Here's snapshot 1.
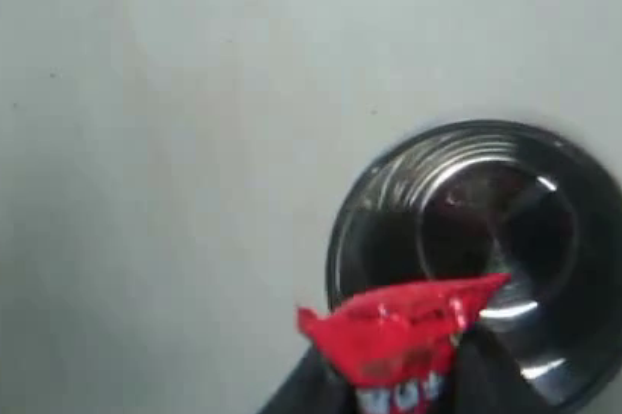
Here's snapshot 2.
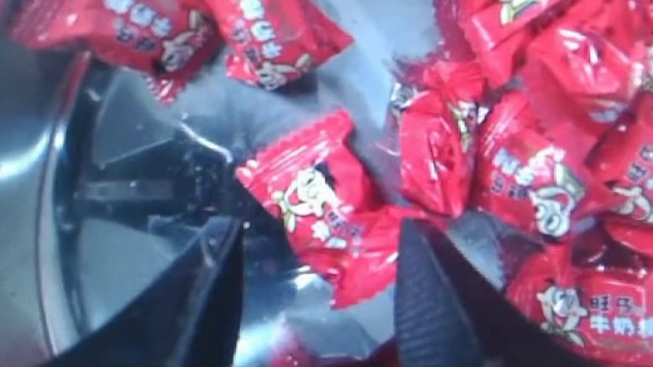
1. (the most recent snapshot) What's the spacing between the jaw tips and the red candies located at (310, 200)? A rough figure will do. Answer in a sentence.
The Euclidean distance from the gripper fingertips to the red candies located at (310, 200) is 19 millimetres.
